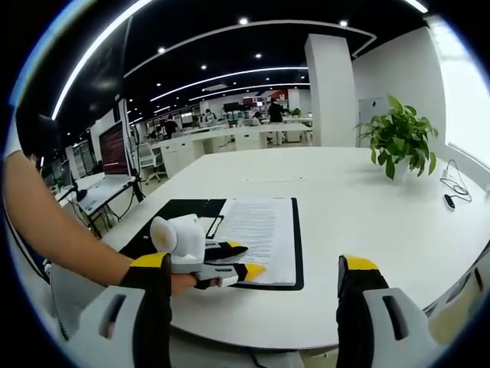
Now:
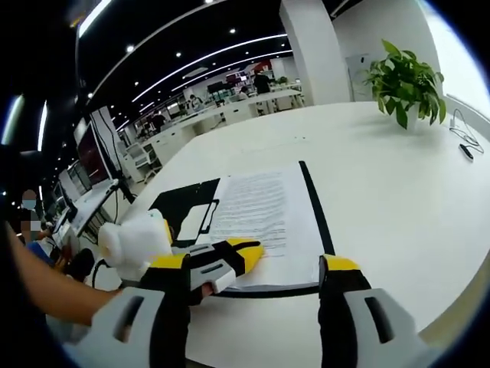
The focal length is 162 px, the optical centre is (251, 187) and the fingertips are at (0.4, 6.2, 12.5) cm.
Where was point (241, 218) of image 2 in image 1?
[239, 233]
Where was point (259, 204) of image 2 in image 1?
[254, 225]
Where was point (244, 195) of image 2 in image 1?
[244, 216]
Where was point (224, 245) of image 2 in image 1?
[226, 246]
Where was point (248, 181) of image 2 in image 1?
[248, 206]
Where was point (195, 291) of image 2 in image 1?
[206, 281]
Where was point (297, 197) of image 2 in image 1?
[284, 226]
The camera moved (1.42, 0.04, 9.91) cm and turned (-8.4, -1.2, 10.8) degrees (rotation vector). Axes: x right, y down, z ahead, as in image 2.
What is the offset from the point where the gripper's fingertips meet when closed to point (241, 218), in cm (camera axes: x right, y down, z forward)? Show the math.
In image 1: (239, 233)
Lens distortion: small
Without the rotation = (239, 233) rotated by (8.4, 1.2, -10.8) degrees = (249, 209)
Parallax in y = 209 - 218 = -9 px, too small to triangulate
Estimated depth ≈ 28.9 cm
Right of the camera = (x - centre x) · depth / focal length = (241 - 251) · 28.9 / 162 = -1.8 cm
Down from the camera = (y - centre y) · depth / focal length = (218 - 187) · 28.9 / 162 = 5.5 cm
Offset = (right, down, depth) - fingertips = (-1.8, 5.5, 28.9) - (0.4, 6.2, 12.5) = (-2.2, -0.7, 16.4) cm
Would the fingertips close on that exact spot? no
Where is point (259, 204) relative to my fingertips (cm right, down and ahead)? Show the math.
In image 1: (254, 225)
Lens distortion: small
Without the rotation = (254, 225) rotated by (8.4, 1.2, -10.8) degrees = (262, 199)
Parallax in y = 199 - 204 = -5 px, too small to triangulate
Estimated depth ≈ 30.6 cm
Right of the camera = (x - centre x) · depth / focal length = (259 - 251) · 30.6 / 162 = 1.5 cm
Down from the camera = (y - centre y) · depth / focal length = (204 - 187) · 30.6 / 162 = 3.2 cm
Offset = (right, down, depth) - fingertips = (1.5, 3.2, 30.6) - (0.4, 6.2, 12.5) = (1.1, -3.0, 18.1) cm
Would the fingertips close on that exact spot? no
